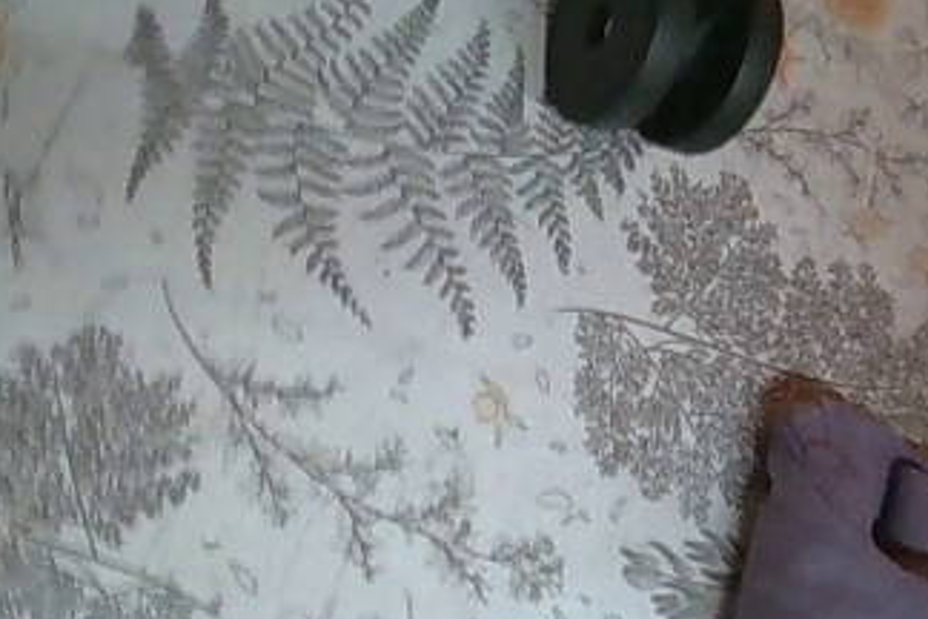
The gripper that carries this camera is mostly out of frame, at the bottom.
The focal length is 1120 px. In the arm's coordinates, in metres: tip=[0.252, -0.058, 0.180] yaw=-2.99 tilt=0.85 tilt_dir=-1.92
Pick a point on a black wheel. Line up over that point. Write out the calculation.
Black wheel: pixel (665, 47)
Going straight down, the gripper lands at: (79, 552)
Error right in the picture ≈ 0.125 m
Error up in the picture ≈ 0.123 m
Picture right, in the arm's axes = (cos(yaw), sin(yaw)) = (cos(-2.99), sin(-2.99)) = (-0.989, -0.151)
Picture up, in the arm's axes = (-sin(yaw), cos(yaw)) = (0.151, -0.989)
Move = error right * picture right + error up * picture up = 0.125 * (-0.989, -0.151) + 0.123 * (0.151, -0.989) = (-0.105, -0.141) m
New position = tip + move = (0.252, -0.058) + (-0.105, -0.141) = (0.147, -0.199) m
Distance to move = sqrt((-0.105)^2 + (-0.141)^2) = 0.176 m
Lined up to begin with (within 0.02 m)? 0.176 >= 0.02, so no
